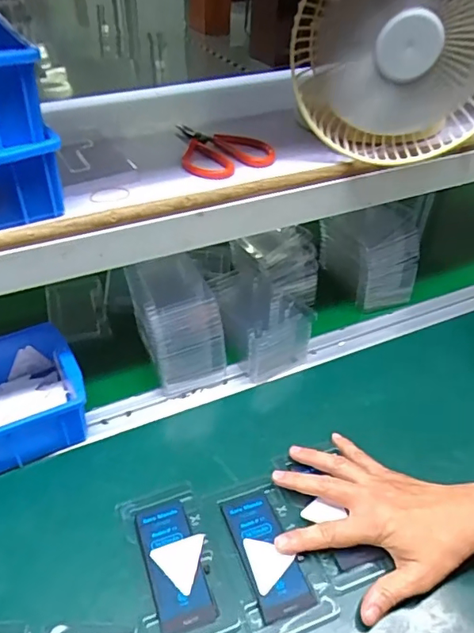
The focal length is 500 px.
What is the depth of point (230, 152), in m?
0.498
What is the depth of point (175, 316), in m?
0.510
